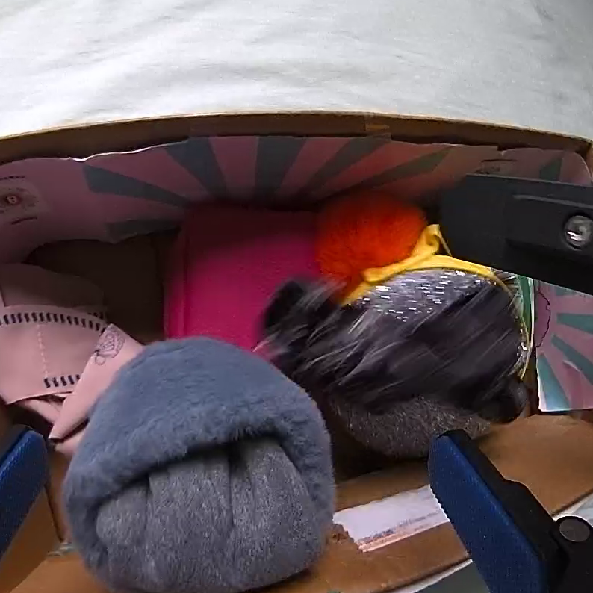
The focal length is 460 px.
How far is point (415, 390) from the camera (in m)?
0.168
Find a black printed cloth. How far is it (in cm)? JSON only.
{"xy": [396, 351], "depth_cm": 16.5}
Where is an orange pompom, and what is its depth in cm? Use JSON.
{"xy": [363, 231], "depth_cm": 18.4}
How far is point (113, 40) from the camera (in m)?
0.247
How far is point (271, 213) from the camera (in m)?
0.195
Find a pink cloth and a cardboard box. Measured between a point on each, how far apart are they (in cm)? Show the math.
Pink cloth: at (240, 272), depth ≈ 19.0 cm
Cardboard box: at (396, 565), depth ≈ 13.7 cm
Offset across the image ≈ 11.9 cm
Depth offset = 19.0 − 13.7 = 5.3 cm
Straight-line distance = √(offset across the image² + depth offset²) = √(11.9² + 5.3²) = 13.0 cm
